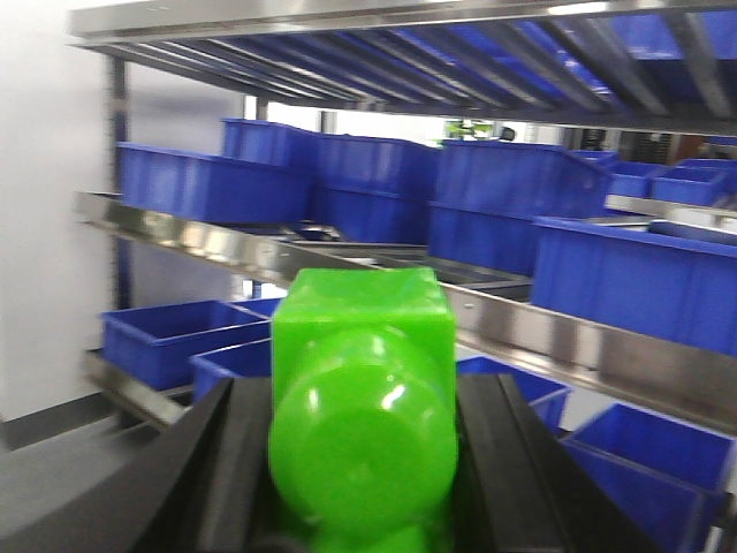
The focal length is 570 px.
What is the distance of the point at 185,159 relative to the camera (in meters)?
1.606

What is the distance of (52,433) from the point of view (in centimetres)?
216.8

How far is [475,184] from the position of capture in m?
1.402

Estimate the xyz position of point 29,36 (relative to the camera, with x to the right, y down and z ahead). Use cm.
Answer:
(-104.1, -68.6, 182.1)

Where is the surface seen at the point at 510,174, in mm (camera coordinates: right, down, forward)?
(361, -182, 1342)

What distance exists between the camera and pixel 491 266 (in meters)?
1.387

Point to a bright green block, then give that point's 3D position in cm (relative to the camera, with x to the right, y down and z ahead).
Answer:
(359, 403), at (0.0, 2.3, 8.7)

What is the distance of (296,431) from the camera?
0.088m

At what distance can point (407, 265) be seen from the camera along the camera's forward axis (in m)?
1.237

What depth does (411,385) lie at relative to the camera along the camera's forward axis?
0.296ft

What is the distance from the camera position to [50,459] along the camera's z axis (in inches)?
81.84

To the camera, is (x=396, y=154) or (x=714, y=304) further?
(x=396, y=154)

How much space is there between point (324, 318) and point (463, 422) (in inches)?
1.20

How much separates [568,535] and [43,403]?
2423mm

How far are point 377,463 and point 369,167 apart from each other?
1564 millimetres

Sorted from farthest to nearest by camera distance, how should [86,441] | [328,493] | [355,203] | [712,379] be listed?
[86,441] > [355,203] > [712,379] > [328,493]

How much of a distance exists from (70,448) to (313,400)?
2405 mm

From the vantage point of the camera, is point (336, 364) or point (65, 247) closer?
point (336, 364)
